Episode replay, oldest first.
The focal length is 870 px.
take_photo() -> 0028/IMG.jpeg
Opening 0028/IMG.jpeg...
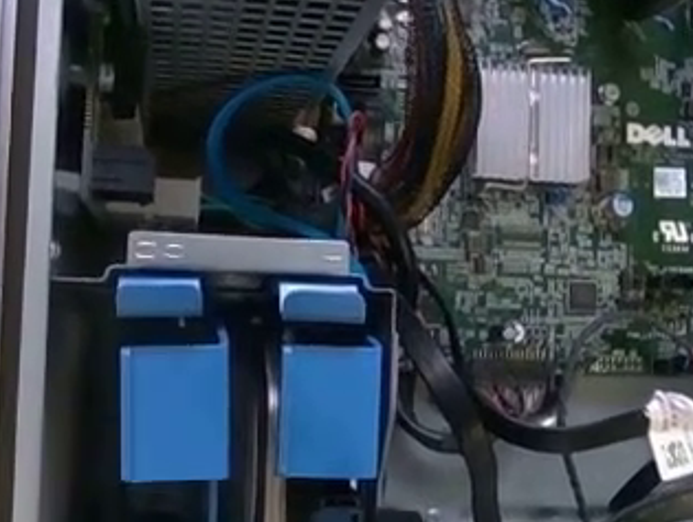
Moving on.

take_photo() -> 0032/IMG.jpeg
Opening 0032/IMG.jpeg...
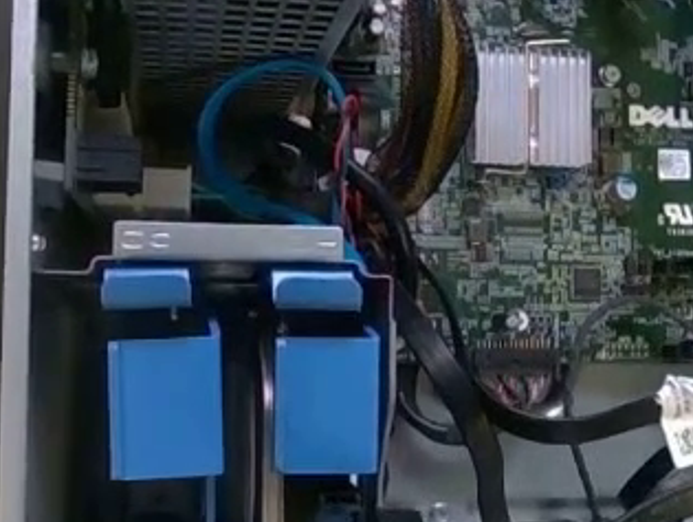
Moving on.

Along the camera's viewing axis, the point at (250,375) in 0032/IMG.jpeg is 0.17 meters out.
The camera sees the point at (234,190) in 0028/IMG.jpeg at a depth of 0.24 meters.
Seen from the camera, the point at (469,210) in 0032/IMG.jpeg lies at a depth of 0.32 meters.
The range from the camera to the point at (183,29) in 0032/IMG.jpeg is 0.20 meters.
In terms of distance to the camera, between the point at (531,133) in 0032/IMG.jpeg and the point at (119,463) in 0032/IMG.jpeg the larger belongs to the point at (531,133) in 0032/IMG.jpeg.
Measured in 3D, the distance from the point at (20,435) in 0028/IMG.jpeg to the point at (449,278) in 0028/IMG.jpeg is 0.20 meters.
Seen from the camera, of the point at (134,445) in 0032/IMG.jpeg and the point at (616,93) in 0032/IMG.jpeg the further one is the point at (616,93) in 0032/IMG.jpeg.
